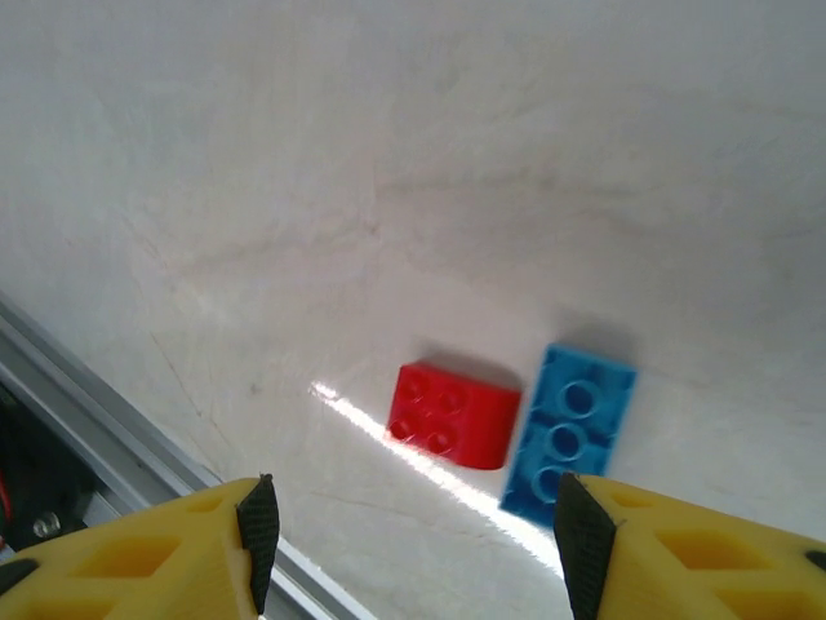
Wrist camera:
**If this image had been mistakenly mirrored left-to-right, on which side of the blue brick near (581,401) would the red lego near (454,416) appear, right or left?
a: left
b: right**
b: right

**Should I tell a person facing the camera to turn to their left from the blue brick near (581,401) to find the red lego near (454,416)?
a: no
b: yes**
a: no

